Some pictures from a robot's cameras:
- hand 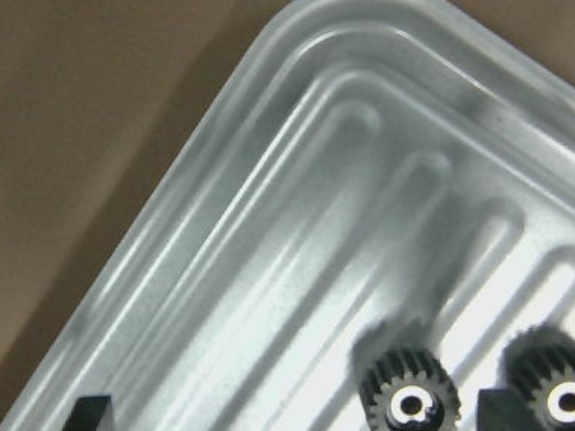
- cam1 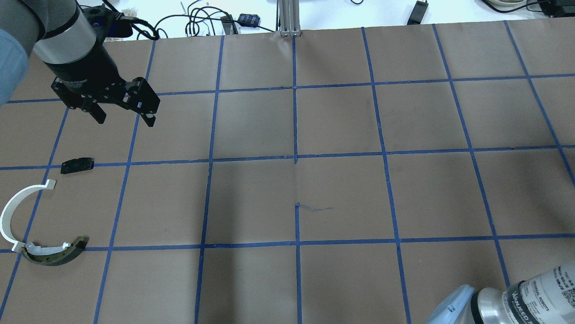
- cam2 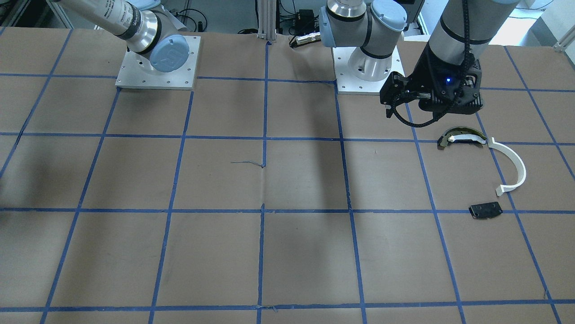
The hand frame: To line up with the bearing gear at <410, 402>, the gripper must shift right.
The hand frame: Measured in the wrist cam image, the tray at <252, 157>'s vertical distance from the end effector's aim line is 6 centimetres up.
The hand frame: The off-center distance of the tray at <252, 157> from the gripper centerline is 1 centimetre left.
